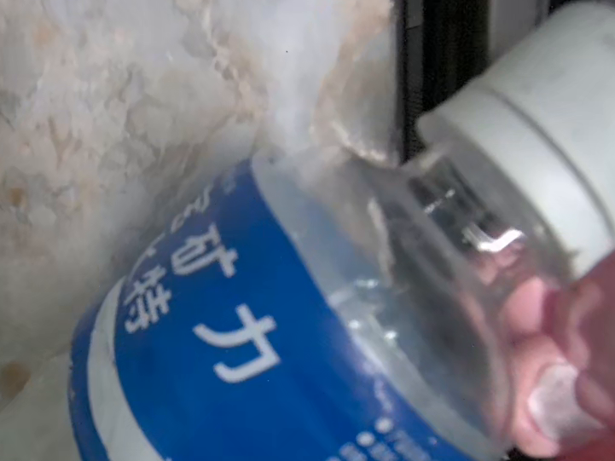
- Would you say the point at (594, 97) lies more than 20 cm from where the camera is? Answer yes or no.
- No.
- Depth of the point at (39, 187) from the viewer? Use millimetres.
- 119 mm.
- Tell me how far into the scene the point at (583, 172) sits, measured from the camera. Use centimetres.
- 9.4 cm.
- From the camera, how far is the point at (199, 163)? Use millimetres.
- 124 mm.
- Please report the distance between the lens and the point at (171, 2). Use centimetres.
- 11.4 cm.
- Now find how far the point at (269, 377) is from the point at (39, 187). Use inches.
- 2.8 in.
